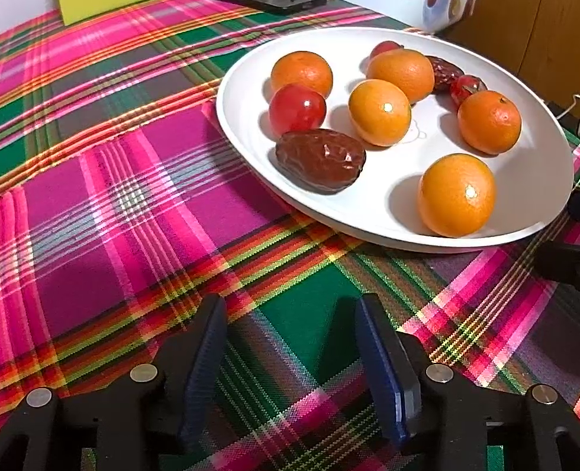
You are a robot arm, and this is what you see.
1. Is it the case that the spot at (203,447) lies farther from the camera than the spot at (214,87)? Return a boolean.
false
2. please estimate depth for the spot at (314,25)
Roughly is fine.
around 12 inches
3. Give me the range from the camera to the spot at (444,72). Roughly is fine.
around 8 inches
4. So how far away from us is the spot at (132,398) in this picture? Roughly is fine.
around 3 inches
